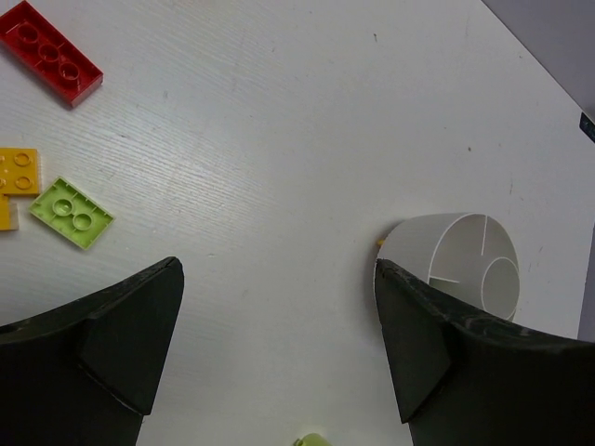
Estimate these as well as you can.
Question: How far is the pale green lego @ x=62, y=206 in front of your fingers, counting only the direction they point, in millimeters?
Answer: The pale green lego @ x=62, y=206: 95 millimeters.

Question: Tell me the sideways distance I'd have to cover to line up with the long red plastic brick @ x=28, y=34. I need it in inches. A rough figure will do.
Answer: 7 inches to the left, more or less.

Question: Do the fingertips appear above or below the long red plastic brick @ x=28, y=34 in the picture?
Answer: In the picture, the fingertips are below the long red plastic brick @ x=28, y=34.

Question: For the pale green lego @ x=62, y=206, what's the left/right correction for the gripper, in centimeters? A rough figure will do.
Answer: Something like 16 centimeters to the left.

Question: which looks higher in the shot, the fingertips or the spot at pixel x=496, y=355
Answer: The fingertips are higher in the shot.

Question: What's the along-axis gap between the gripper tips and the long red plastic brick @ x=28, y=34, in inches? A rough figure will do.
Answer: Around 7 inches to go.

